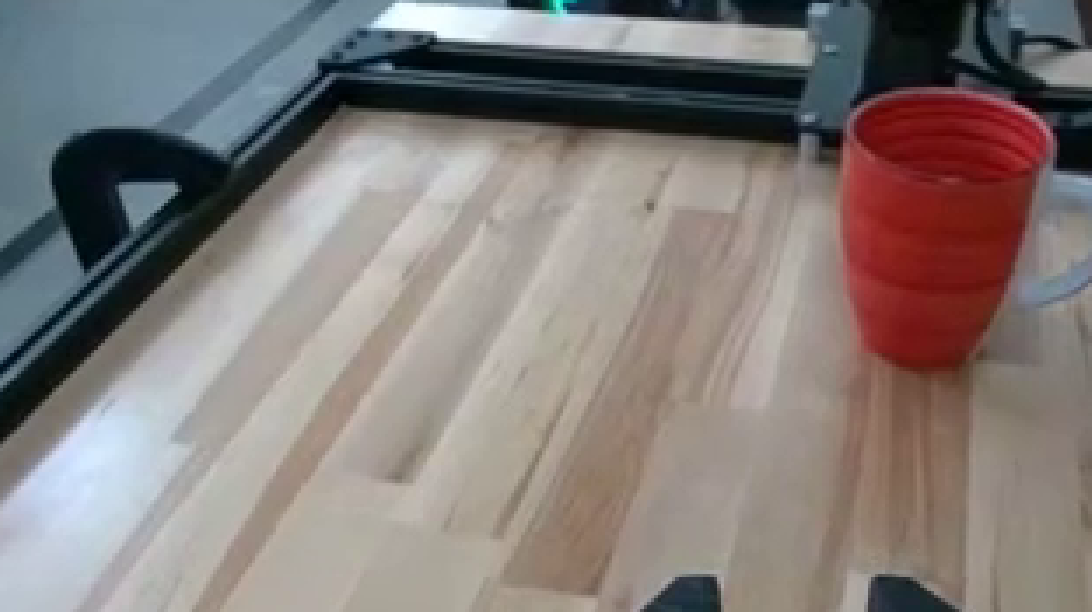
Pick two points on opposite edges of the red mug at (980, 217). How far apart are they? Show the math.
Physical size ≈ 10.9 cm
Edge pixels: (980, 96), (980, 344)
Size in pixels = 344 − 96 = 248 px
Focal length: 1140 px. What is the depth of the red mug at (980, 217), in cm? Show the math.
Depth = focal length × physical size ÷ size in pixels = 1140 × 10.9 ÷ 248 = 50.1 cm
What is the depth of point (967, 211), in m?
0.451
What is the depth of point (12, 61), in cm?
298.5
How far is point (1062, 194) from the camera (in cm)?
47.3
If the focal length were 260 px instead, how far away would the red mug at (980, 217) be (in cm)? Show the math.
Depth = focal length × physical size ÷ size in pixels = 260 × 10.9 ÷ 248 = 11.4 cm
